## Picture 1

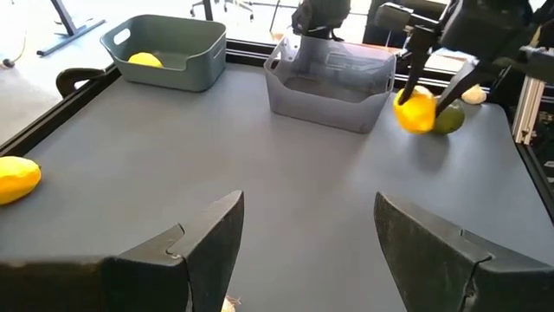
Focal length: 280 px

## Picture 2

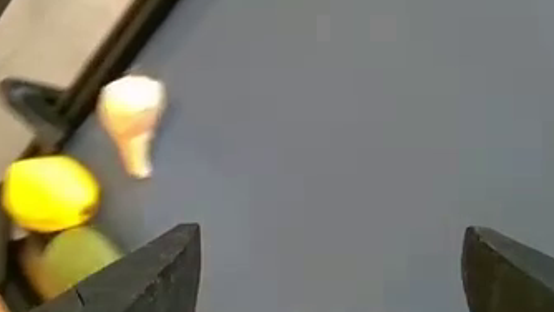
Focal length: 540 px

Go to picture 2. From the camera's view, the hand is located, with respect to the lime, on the right.
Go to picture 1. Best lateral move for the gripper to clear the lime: left.
